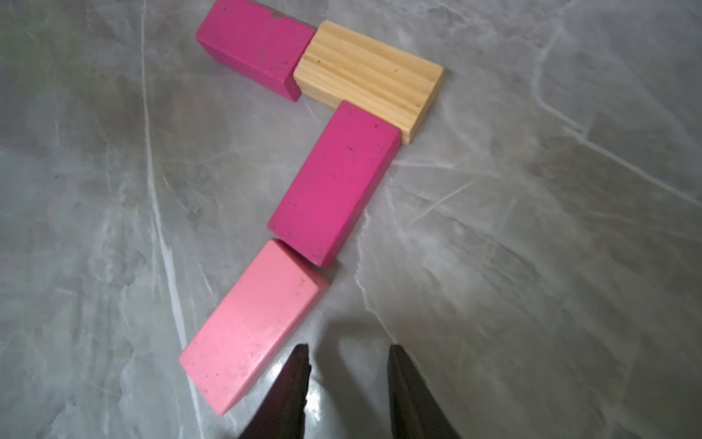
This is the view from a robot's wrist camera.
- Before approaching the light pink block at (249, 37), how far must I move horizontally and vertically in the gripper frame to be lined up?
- 4.9cm left and 10.8cm up
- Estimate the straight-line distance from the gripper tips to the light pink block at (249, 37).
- roughly 14.3cm
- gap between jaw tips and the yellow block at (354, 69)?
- roughly 11.1cm
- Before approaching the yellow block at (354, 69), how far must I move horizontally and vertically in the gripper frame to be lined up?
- 0.1cm right and 9.4cm up
